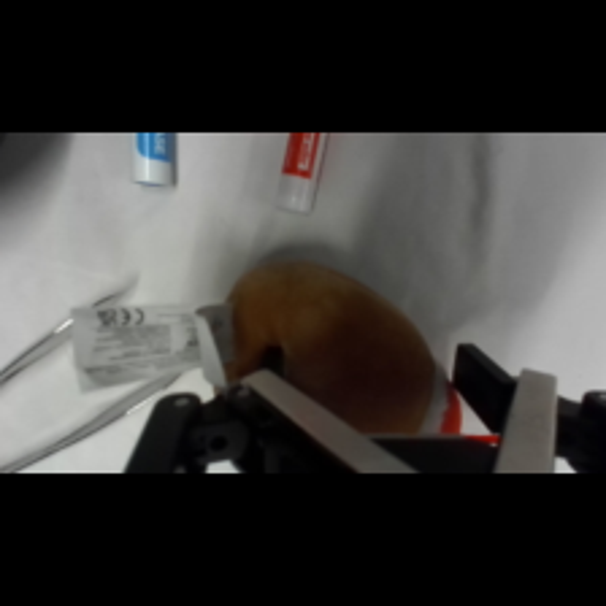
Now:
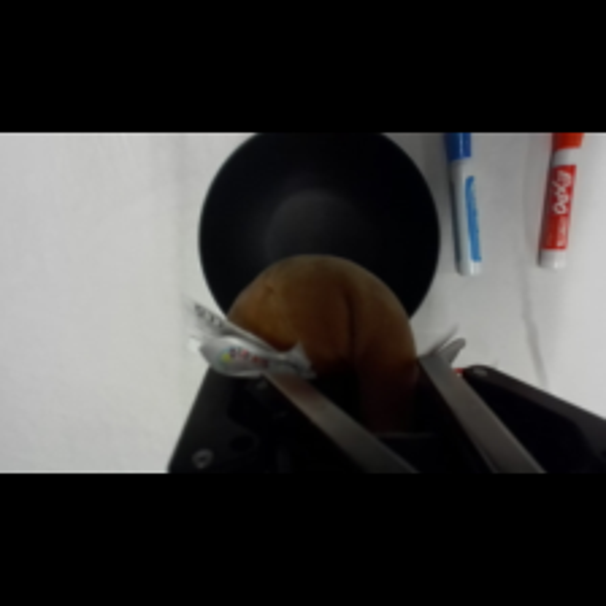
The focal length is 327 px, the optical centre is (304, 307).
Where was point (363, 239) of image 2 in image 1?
out of view
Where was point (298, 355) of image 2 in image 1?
moved
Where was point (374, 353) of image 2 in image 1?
moved
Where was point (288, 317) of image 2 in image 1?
moved
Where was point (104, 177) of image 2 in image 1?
out of view
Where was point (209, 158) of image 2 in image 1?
out of view
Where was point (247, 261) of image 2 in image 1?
out of view
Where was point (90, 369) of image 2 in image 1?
out of view
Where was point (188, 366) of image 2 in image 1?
out of view
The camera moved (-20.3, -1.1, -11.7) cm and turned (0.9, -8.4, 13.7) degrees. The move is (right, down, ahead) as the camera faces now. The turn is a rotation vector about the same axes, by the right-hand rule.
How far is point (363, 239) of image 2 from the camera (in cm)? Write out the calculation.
Match in image 1: out of view, so can't triangulate
Depth ≈ 28.8 cm
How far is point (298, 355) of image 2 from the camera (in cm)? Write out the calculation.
Match in image 1: it moved, so can't triangulate
Depth ≈ 11.5 cm
